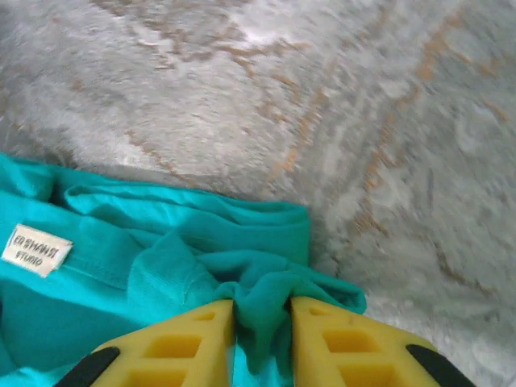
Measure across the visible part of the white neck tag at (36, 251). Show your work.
Actual size ≈ 1.6 cm
Edge pixels: (28, 269), (45, 232)
Size in pixels = √((45 - 28)² + (269 - 232)²) = 41 px
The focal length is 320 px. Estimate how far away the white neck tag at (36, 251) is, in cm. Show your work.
Depth = focal length · actual size / size in pixels = 320 · 1.6 / 41 = 12.5 cm
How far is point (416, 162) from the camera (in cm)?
9.5
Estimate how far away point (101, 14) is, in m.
0.150
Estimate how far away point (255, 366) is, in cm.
8.3
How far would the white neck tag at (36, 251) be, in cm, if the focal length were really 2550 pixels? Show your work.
Depth = focal length · actual size / size in pixels = 2550 · 1.6 / 41 = 99.5 cm
